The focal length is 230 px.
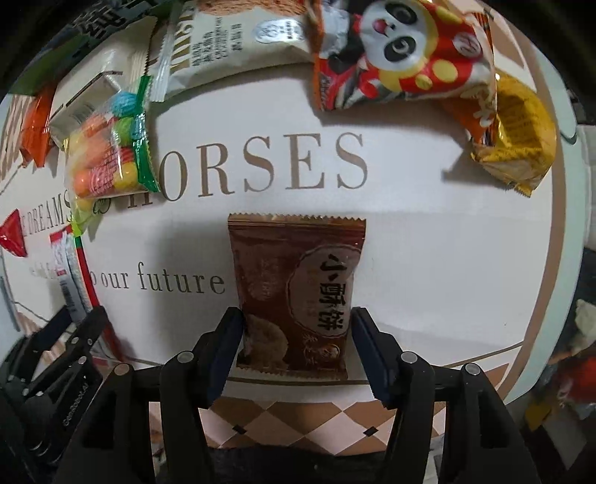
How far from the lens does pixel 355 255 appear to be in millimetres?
97

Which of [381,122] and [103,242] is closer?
[381,122]

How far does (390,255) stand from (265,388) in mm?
109

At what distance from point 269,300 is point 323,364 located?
4.7cm

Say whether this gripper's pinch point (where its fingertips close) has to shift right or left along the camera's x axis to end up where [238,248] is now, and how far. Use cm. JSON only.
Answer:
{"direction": "left", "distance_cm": 2.7}

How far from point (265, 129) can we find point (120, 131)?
0.080 m

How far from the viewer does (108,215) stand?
0.345ft

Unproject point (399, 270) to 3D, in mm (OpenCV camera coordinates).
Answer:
(50, 9, 103)

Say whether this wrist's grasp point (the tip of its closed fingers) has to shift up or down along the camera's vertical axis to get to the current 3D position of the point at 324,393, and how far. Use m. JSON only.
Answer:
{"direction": "down", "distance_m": 0.054}

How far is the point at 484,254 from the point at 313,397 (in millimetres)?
137

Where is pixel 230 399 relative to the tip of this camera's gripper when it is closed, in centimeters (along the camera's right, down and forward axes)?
(-4.7, 6.7, 0.3)

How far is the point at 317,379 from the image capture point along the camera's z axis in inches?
4.84

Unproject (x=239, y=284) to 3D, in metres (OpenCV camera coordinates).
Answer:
(-0.026, 0.015, 0.104)

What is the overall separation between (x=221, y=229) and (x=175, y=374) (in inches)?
2.63

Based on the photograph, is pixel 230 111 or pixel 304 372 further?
pixel 304 372

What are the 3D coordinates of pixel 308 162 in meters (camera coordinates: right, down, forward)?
(0.005, -0.039, 0.095)

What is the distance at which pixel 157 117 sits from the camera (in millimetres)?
91

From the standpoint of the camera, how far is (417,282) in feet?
0.342

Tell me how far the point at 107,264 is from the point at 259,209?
0.111 metres

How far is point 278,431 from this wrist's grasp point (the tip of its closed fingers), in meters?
0.104

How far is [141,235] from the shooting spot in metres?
0.107

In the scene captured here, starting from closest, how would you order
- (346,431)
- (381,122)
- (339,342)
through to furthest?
1. (381,122)
2. (339,342)
3. (346,431)

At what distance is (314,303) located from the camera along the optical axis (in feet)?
0.343

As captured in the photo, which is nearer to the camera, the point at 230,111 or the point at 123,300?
the point at 230,111

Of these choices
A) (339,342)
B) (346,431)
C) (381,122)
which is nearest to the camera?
(381,122)

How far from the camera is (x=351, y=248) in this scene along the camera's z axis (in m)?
0.096

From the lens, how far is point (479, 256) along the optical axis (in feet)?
0.325
